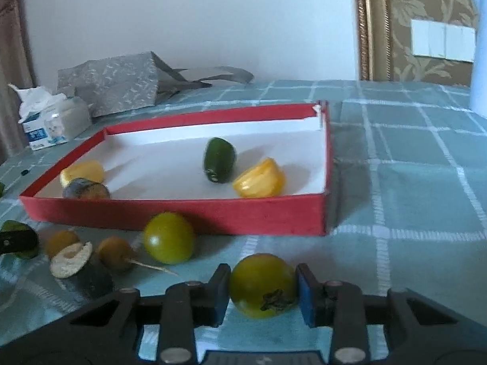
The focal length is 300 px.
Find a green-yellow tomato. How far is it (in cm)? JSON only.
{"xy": [262, 284], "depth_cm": 12.2}
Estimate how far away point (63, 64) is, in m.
0.873
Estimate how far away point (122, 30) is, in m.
0.771
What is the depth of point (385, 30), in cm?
56.0
